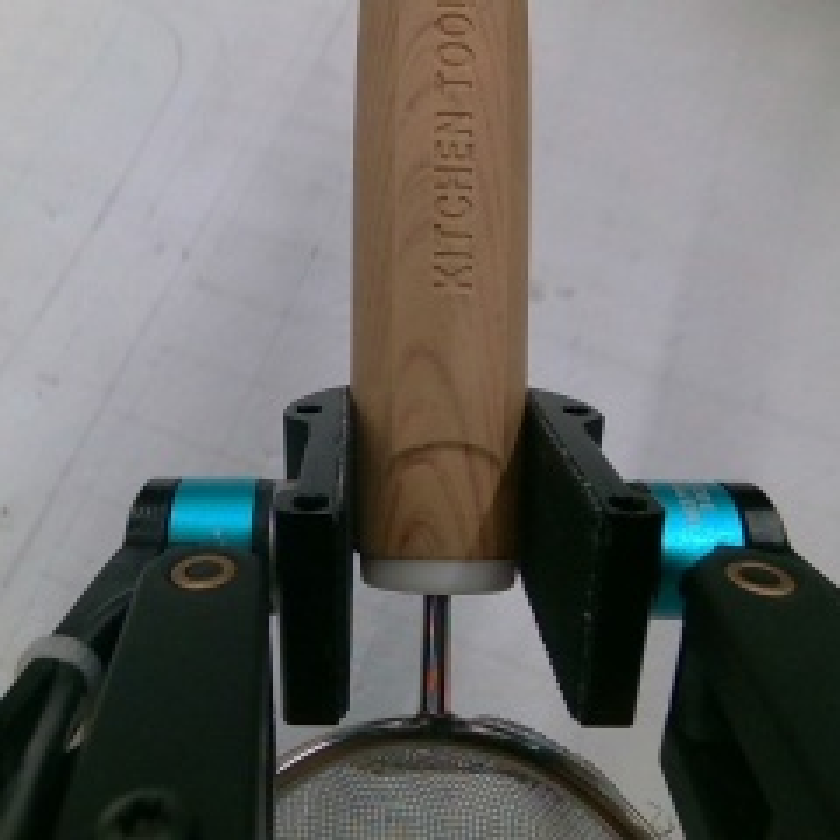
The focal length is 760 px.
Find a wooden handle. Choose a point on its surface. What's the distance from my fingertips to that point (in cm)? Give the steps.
Where the fingertips would meet: pixel (429, 470), depth ≈ 11.4 cm
Wooden handle: pixel (442, 47), depth ≈ 9.7 cm
Ahead = object depth - fingertip depth = 9.7 - 11.4 = -1.7 cm
Right of the fingertips ≈ 0.0 cm
Down from the fingertips ≈ -5.5 cm
Straight-line distance = sqrt(ahead^2 + right^2 + down^2) = sqrt((-1.7)^2 + 0.0^2 + (-5.5)^2) = 5.8 cm
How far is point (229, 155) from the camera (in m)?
0.21
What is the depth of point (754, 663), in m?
0.06
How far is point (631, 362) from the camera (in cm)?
19.2
